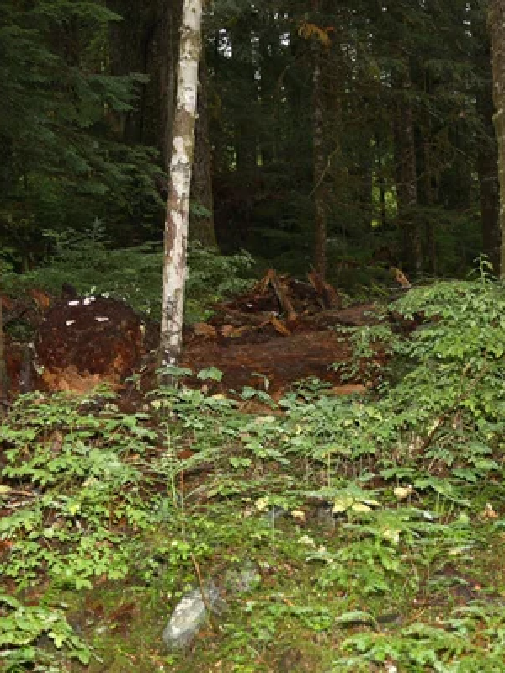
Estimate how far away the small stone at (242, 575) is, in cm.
380.3
